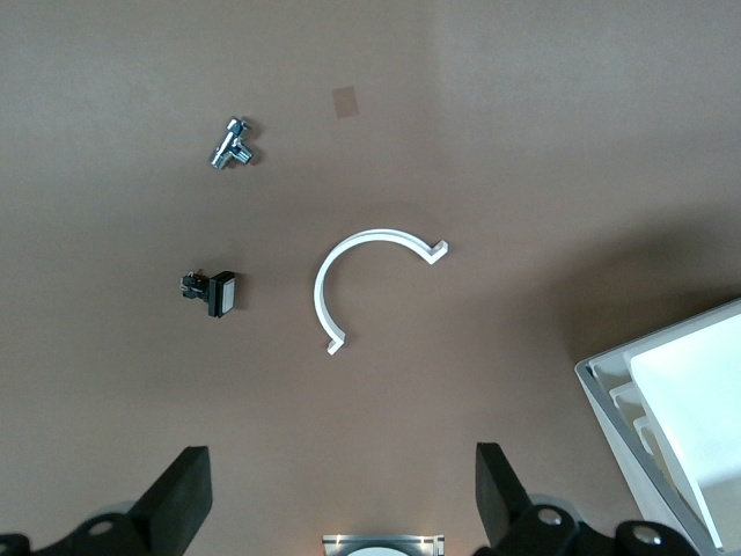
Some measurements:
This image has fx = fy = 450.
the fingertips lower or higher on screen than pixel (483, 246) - lower
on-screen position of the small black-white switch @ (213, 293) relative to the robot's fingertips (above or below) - above
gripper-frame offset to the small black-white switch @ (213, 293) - 18.3 centimetres left / 1.7 centimetres up / 37.6 centimetres forward
